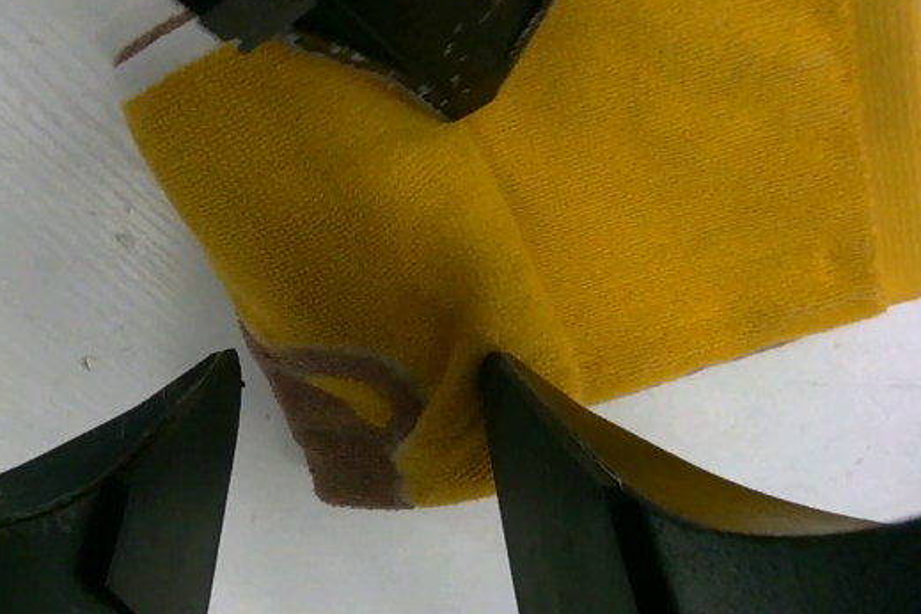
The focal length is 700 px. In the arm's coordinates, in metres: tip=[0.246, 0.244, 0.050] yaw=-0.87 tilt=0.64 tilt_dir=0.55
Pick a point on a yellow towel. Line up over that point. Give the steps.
Yellow towel: pixel (655, 213)
Going straight down, the gripper lands at: (357, 358)
Offset right in the image ≈ 0.076 m
Offset up in the image ≈ 0.030 m
Image right, in the arm's axes = (cos(yaw), sin(yaw)) = (cos(-0.87), sin(-0.87)) = (0.645, -0.764)
Image up, in the arm's axes = (-sin(yaw), cos(yaw)) = (0.764, 0.645)
Move = offset right · image right + offset up · image up = 0.076 · (0.645, -0.764) + 0.030 · (0.764, 0.645) = (0.072, -0.039) m
Goal = tip + move = (0.246, 0.244) + (0.072, -0.039) = (0.318, 0.205) m
Distance to move = √(0.072² + (-0.039)²) = 0.082 m
Lined up before moving (within 0.02 m)? 0.082 ≥ 0.02, so no
